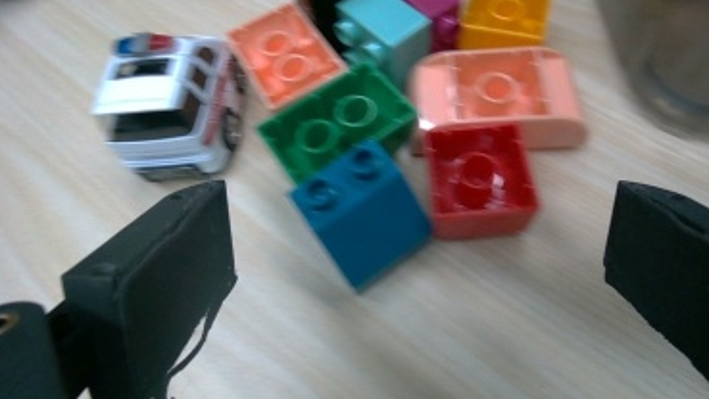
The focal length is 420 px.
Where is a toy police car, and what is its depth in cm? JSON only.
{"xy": [168, 102], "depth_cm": 13.8}
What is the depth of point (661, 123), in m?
0.16
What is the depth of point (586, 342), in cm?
12.5
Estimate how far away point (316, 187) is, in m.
0.12
